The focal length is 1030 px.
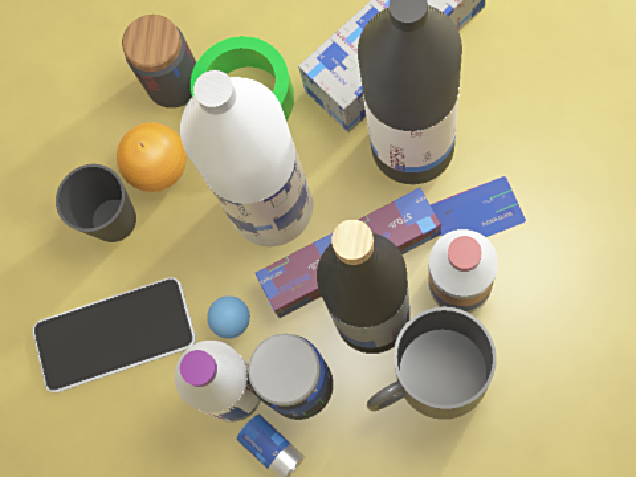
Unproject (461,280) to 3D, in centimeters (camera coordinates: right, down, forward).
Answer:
(13.0, 3.8, 93.1)

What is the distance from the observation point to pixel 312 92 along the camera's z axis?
108.2 centimetres

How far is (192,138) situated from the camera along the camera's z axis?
2.737 ft

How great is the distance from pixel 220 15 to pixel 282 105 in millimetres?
155

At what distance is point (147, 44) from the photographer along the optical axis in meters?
1.021

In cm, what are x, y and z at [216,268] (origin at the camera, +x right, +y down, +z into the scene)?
(-10.5, 3.1, 106.7)

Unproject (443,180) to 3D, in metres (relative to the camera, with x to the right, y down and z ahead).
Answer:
(0.130, -0.060, 1.068)

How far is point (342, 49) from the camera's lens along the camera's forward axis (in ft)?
3.421

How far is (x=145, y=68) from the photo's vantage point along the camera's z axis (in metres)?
1.020

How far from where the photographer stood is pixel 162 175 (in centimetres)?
104.6

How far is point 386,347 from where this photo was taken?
100.7 centimetres

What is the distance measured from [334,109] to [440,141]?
139 mm

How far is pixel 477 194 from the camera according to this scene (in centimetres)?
105.9

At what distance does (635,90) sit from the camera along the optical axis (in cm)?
107.2

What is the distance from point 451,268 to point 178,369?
0.855ft
